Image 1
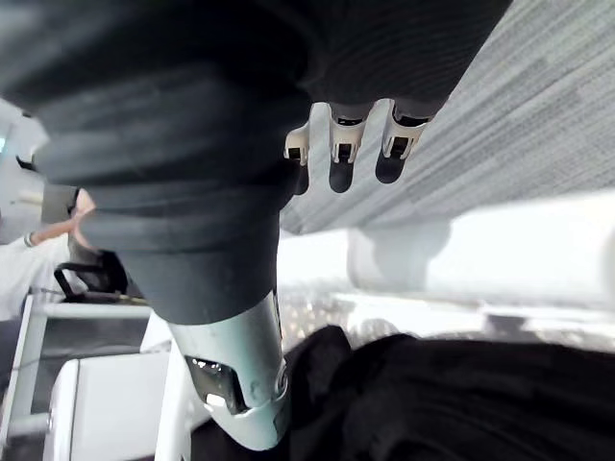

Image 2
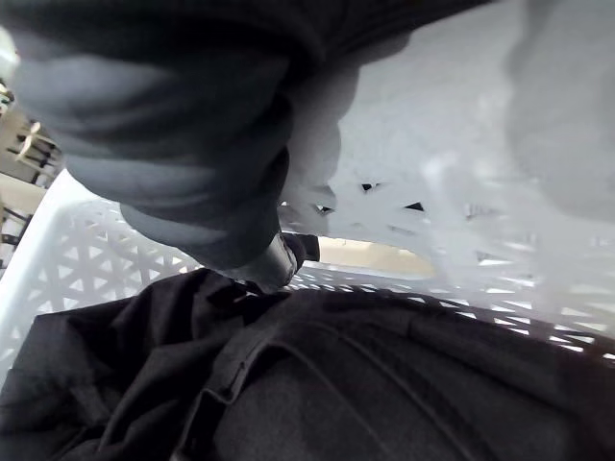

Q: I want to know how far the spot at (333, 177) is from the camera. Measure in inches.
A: 3.1
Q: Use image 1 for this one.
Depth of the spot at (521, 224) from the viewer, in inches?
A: 4.6
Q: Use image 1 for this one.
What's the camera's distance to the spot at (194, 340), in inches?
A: 2.5
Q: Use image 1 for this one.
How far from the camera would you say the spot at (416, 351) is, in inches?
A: 5.3
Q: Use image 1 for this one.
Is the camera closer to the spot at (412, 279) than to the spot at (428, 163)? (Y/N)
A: Y
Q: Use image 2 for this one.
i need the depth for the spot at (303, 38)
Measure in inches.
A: 1.9
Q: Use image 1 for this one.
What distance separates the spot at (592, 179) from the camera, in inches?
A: 17.9
